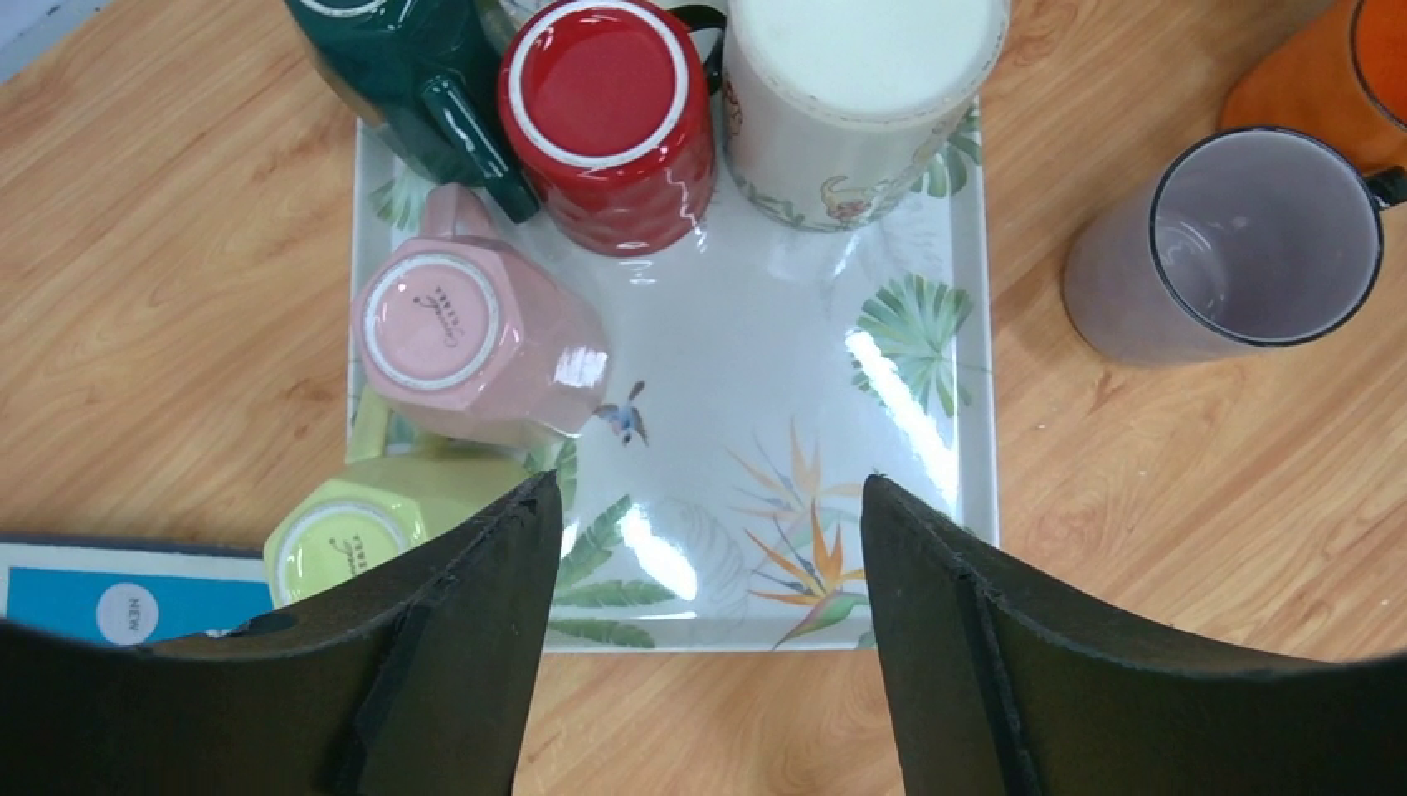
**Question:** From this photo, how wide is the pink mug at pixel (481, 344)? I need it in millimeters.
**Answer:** About 72 mm

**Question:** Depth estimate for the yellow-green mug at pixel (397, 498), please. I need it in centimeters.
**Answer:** About 24.3 cm

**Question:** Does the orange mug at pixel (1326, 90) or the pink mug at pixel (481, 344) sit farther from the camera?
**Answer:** The orange mug

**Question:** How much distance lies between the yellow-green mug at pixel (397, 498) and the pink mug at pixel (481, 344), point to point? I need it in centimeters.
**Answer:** About 6.0 cm

